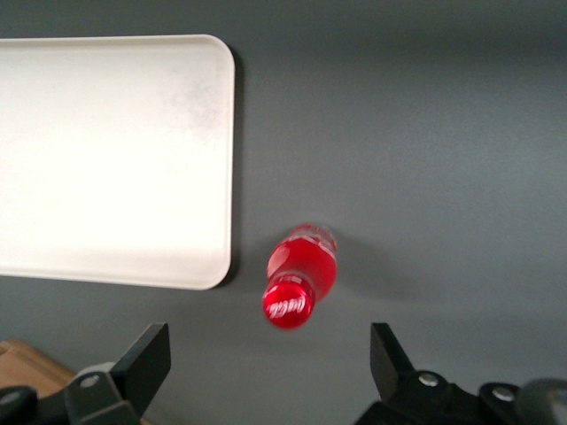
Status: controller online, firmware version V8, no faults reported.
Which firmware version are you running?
Version V8

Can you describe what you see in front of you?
I see a red bottle on a plain grey surface near a white tray with rounded corners, with my black gripper fingers at the bottom of the view and something brown in the lower left corner.

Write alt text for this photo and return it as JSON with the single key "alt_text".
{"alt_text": "A small red bottle with white lettering on its cap stands on a grey surface beside a white tray, with black gripper fingers at the bottom edge."}

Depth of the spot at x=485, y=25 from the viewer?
324mm

